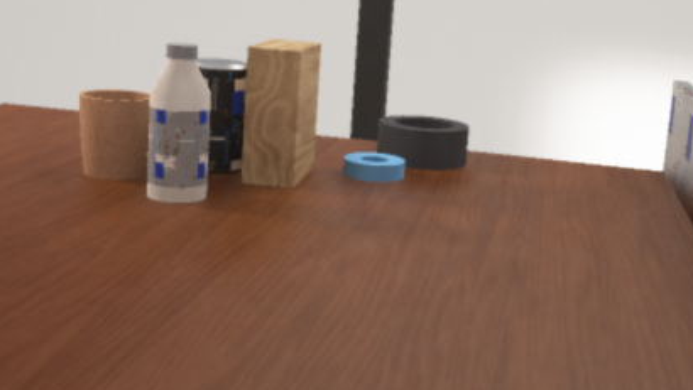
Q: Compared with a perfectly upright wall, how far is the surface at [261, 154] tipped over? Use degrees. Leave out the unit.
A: 0
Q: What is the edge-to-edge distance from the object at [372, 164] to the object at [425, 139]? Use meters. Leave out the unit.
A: 0.028
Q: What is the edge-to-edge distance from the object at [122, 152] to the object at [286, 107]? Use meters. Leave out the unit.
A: 0.058
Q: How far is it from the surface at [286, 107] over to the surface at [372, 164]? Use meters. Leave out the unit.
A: 0.133
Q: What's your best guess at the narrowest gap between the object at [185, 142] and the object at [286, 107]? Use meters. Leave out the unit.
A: 0.058
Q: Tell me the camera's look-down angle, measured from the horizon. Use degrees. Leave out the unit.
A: 14
